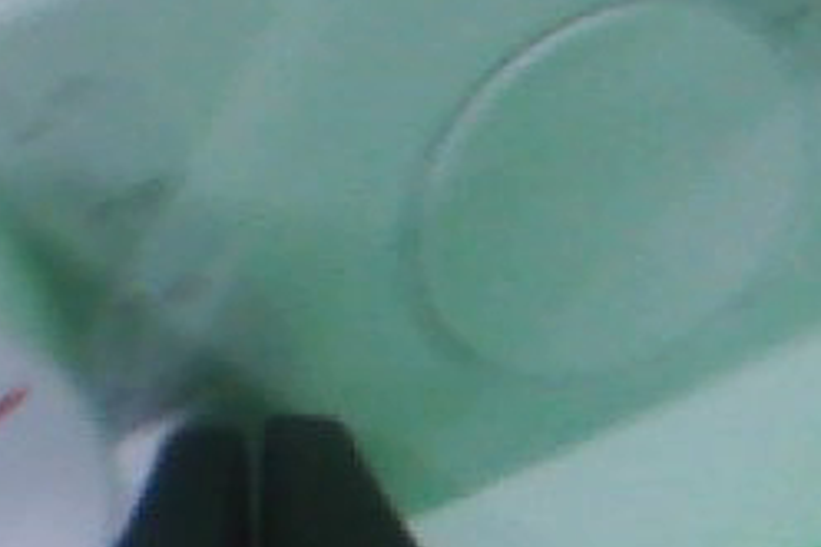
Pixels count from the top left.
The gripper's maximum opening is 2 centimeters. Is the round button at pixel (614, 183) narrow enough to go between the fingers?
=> no
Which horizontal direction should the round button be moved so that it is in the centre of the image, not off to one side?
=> left
